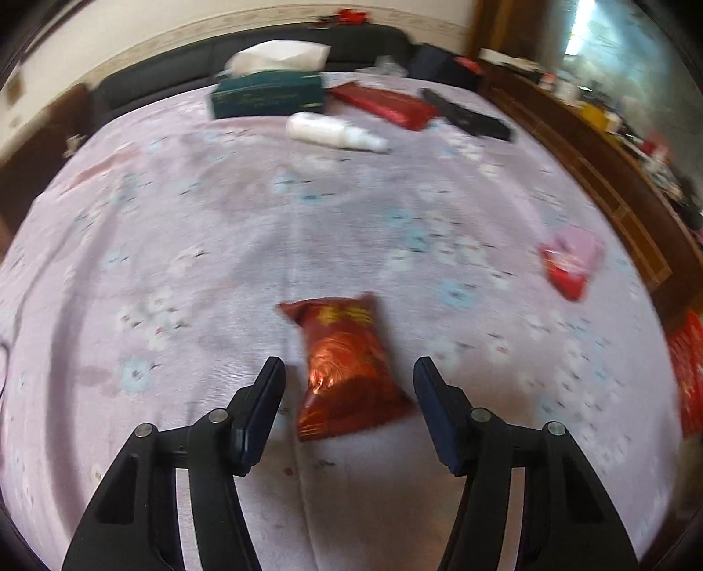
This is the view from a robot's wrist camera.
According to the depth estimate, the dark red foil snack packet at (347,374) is 96 mm from the camera.
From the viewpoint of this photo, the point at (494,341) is 141 mm away.
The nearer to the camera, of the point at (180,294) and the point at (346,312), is the point at (346,312).
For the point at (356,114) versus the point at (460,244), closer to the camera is the point at (460,244).
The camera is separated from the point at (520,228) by 199 mm.
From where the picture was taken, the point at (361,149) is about 229 mm away.
